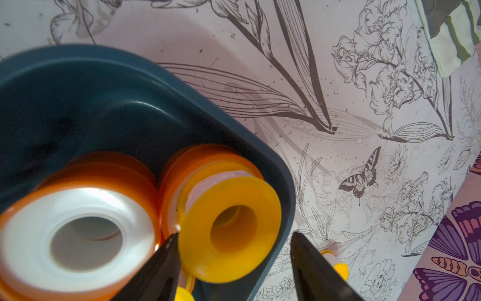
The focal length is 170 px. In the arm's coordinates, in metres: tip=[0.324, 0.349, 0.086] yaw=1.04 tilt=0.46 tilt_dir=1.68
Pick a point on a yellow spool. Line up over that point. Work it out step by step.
Yellow spool: pixel (218, 250)
Where the gripper would land: (237, 244)
Offset right in the image ~ -0.011 m
Offset up in the image ~ 0.001 m
Image right, in the arm's axes = (cos(yaw), sin(yaw)) = (cos(1.04), sin(1.04)) = (0.506, 0.862)
Image up, in the arm's axes = (-sin(yaw), cos(yaw)) = (-0.862, 0.506)
Move = offset right * image right + offset up * image up = -0.011 * (0.506, 0.862) + 0.001 * (-0.862, 0.506) = (-0.006, -0.009) m
Target = tip + move = (0.324, 0.349) + (-0.006, -0.009) = (0.318, 0.340) m
Distance to move = sqrt((-0.006)**2 + (-0.009)**2) = 0.011 m
Lined up already (within 0.02 m)? 0.011 < 0.02, so yes
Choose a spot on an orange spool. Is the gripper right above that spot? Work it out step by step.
Orange spool: pixel (92, 206)
Where the gripper would land: (237, 244)
Offset right in the image ~ -0.071 m
Offset up in the image ~ 0.023 m
Image right, in the arm's axes = (cos(yaw), sin(yaw)) = (cos(1.04), sin(1.04)) = (0.506, 0.862)
Image up, in the arm's axes = (-sin(yaw), cos(yaw)) = (-0.862, 0.506)
Move = offset right * image right + offset up * image up = -0.071 * (0.506, 0.862) + 0.023 * (-0.862, 0.506) = (-0.056, -0.050) m
Target = tip + move = (0.324, 0.349) + (-0.056, -0.050) = (0.268, 0.299) m
Distance to move = sqrt((-0.056)**2 + (-0.050)**2) = 0.075 m
Lined up (within 0.02 m)? 0.075 >= 0.02, so no
